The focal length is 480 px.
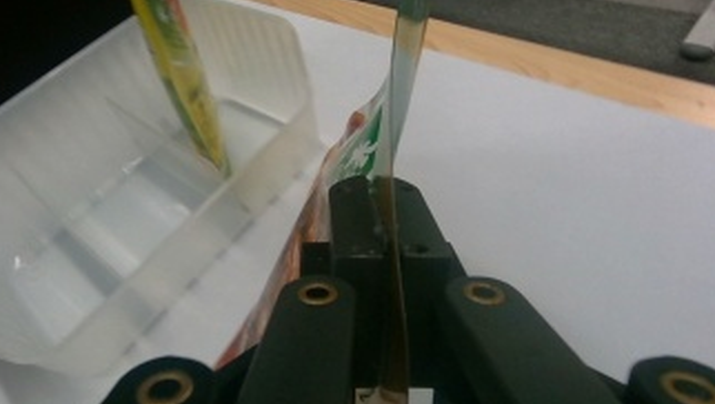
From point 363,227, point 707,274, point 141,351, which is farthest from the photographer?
point 141,351

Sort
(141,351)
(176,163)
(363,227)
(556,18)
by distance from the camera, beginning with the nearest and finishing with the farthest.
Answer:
(363,227) < (141,351) < (176,163) < (556,18)

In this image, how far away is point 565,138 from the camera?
1.027 feet

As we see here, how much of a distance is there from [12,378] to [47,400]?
33 mm

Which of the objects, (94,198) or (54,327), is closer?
(54,327)

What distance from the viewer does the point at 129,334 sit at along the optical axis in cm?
26.3

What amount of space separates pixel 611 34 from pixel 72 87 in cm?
143.3

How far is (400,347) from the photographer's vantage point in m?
0.080

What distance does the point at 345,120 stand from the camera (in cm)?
35.8

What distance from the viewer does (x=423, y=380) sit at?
0.265ft

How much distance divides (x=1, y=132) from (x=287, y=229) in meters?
0.192

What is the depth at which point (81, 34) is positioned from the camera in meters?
1.115

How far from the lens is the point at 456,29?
43.5 centimetres

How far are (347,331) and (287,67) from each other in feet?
0.910

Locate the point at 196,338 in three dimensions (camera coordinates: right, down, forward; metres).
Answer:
(-0.091, 0.077, 0.270)

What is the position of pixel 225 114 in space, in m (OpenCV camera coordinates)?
(-0.108, -0.071, 0.386)

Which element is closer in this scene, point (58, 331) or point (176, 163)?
point (58, 331)

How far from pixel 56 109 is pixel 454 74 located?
0.283 m

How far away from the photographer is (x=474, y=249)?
0.906 feet

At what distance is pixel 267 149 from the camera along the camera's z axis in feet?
0.931

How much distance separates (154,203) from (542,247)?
0.258 metres

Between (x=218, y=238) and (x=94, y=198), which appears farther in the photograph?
(x=94, y=198)

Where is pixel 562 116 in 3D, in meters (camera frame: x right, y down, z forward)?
(0.135, -0.056, 0.324)
